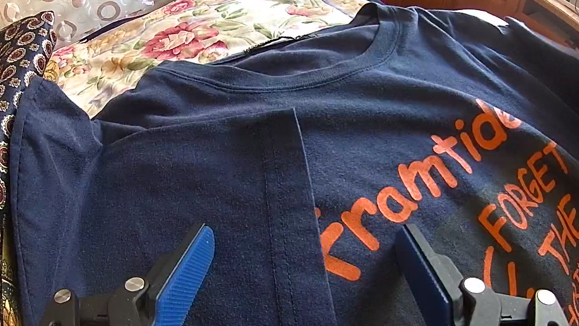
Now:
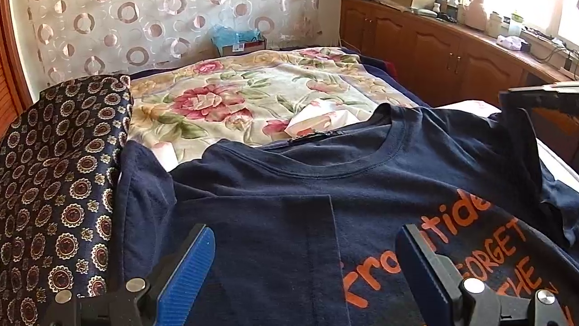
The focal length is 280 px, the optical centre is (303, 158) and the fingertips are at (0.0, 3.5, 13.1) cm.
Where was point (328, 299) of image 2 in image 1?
[298, 269]
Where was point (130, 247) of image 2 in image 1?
[24, 215]
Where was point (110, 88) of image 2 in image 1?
[26, 28]
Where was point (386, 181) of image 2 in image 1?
[378, 89]
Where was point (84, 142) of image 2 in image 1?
out of view
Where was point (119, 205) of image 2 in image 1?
[11, 161]
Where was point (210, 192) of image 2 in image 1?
[140, 127]
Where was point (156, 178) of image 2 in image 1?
[64, 118]
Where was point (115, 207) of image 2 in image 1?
[9, 165]
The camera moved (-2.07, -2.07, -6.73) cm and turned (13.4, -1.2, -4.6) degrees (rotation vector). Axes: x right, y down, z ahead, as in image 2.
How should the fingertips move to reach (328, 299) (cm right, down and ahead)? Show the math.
Same point in image 1: (298, 269)
Lens distortion: too large to triangulate
Depth ≈ 16.1 cm
Right of the camera ≈ 1.6 cm
Down from the camera ≈ 8.9 cm
From the fingertips = (right, down, depth) - fingertips = (1.6, 8.9, 16.1) - (0.0, 3.5, 13.1) = (1.6, 5.4, 3.0) cm
Would closing now pinch that exact spot? no
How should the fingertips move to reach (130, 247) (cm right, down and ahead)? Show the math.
Same point in image 1: (24, 215)
Lens distortion: too large to triangulate
Depth ≈ 13.9 cm
Right of the camera ≈ -10.4 cm
Down from the camera ≈ 5.4 cm
From the fingertips = (right, down, depth) - fingertips = (-10.4, 5.4, 13.9) - (0.0, 3.5, 13.1) = (-10.4, 1.9, 0.8) cm
Would closing now pinch that exact spot? no
